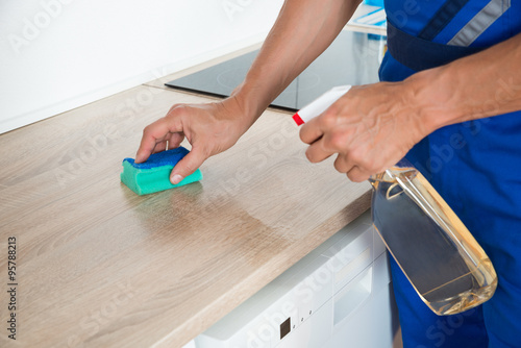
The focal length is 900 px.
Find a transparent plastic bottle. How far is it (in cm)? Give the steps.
Pixel: (422, 231)
Opposite edges: (320, 96), (478, 304)
Apparent span = √((478 - 320)² + (304 - 96)²) = 261 px
True span ≈ 30.5 cm
Distance = focal length · true span / apparent span = 900 · 30.5 / 261 = 105.2 cm
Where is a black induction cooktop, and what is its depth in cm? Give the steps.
Pixel: (311, 82)
Opposite edges: (167, 84), (377, 59)
Apparent span = √((377 - 167)² + (84 - 59)²) = 211 px
True span ≈ 36.3 cm
Distance = focal length · true span / apparent span = 900 · 36.3 / 211 = 154.8 cm
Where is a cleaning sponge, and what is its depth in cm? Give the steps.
Pixel: (155, 172)
Opposite edges: (121, 179), (198, 169)
Apparent span = √((198 - 121)² + (179 - 169)²) = 78 px
True span ≈ 9.7 cm
Distance = focal length · true span / apparent span = 900 · 9.7 / 78 = 111.9 cm
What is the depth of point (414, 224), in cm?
105.1
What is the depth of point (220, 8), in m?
1.649
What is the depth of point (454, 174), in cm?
102.7
